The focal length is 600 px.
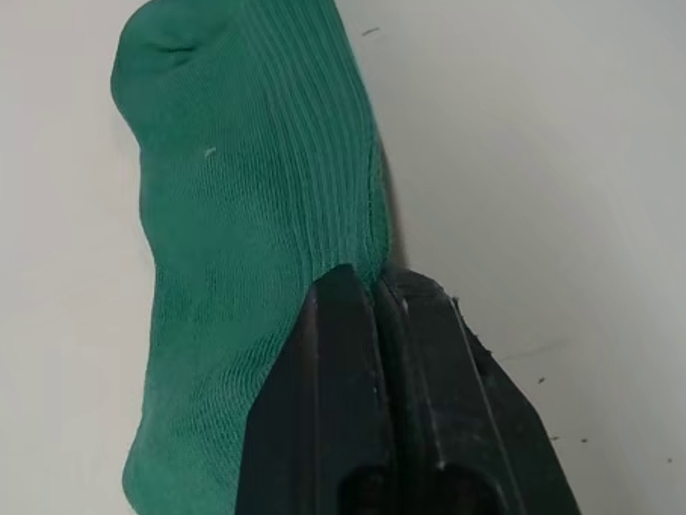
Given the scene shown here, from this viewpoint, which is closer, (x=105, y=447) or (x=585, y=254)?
(x=585, y=254)

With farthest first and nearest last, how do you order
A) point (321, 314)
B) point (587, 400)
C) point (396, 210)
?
point (396, 210) → point (587, 400) → point (321, 314)

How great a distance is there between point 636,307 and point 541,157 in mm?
37

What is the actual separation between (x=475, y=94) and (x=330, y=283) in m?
0.081

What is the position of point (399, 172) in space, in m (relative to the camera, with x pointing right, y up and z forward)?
(0.013, 0.020, 0.138)

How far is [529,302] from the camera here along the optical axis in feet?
0.382

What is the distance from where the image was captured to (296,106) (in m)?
0.144

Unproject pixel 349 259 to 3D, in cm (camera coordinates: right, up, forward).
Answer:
(0.1, 0.0, 11.6)

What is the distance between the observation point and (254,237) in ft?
0.439

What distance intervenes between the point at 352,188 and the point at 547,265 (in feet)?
0.136

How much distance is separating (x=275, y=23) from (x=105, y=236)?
8.3cm

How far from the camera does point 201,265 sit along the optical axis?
0.142m

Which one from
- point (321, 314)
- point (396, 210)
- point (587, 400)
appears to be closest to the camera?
point (321, 314)

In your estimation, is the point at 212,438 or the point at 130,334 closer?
the point at 212,438

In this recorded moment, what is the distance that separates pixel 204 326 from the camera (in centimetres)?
13.3

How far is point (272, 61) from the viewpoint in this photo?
0.156m

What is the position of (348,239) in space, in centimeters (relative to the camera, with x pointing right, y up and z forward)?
(0.1, 0.4, 11.9)

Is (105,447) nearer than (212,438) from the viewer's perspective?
No

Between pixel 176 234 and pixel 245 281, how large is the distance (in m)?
0.032

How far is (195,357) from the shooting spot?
0.130 m

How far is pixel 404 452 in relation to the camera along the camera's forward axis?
6.5 centimetres

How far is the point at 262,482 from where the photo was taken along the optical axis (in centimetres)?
5.9

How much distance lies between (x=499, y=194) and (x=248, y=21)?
0.298 ft
